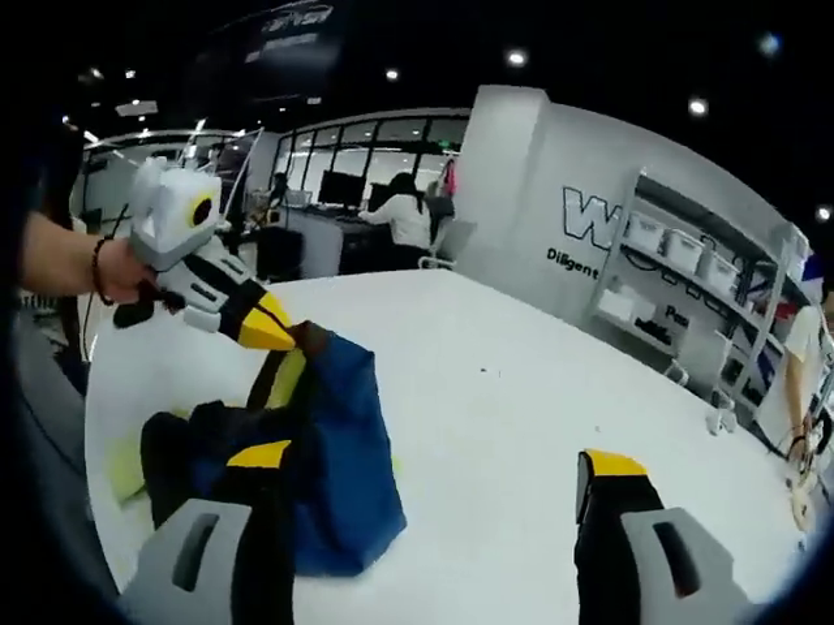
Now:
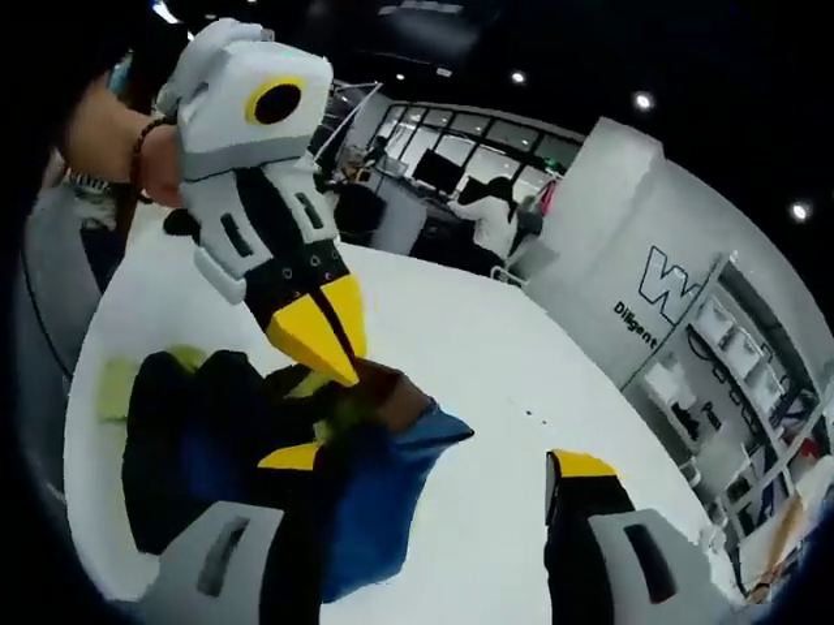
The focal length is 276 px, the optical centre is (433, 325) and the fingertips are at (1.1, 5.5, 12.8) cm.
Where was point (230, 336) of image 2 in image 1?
[204, 383]
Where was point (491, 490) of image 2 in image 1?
[471, 445]
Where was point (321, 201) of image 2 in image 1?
[235, 259]
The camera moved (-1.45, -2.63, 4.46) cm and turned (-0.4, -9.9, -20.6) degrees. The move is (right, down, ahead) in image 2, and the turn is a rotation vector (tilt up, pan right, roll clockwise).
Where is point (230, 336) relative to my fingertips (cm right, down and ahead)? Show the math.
Same point in image 1: (204, 383)
Lens distortion: too large to triangulate
Depth by eye ≈ 23.1 cm
Right of the camera ≈ -21.2 cm
Down from the camera ≈ 1.1 cm
From the fingertips = (right, down, depth) - fingertips = (-21.2, 1.1, 23.1) - (1.1, 5.5, 12.8) = (-22.3, -4.4, 10.3) cm
Between the fingers? no
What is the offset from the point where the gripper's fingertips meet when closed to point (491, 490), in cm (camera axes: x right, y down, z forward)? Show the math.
Same point in image 1: (471, 445)
Lens distortion: too large to triangulate
Depth by eye ≈ 25.1 cm
Right of the camera ≈ 6.3 cm
Down from the camera ≈ 17.5 cm
From the fingertips = (right, down, depth) - fingertips = (6.3, 17.5, 25.1) - (1.1, 5.5, 12.8) = (5.2, 12.0, 12.3) cm
Between the fingers? no
